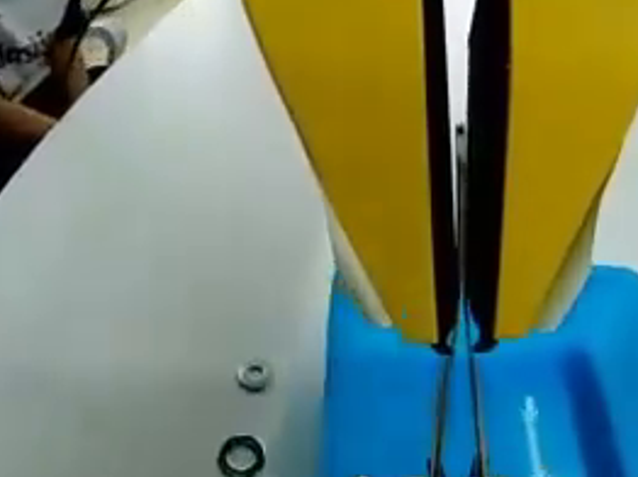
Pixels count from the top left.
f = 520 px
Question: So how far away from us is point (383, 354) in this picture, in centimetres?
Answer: 20.7 cm

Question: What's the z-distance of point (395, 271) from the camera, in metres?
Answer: 0.057 m

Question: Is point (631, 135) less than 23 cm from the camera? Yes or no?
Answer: no

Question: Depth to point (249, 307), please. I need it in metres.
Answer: 0.243 m

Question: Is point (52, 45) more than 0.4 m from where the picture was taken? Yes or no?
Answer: yes

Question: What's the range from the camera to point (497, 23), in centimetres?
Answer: 5.2 cm

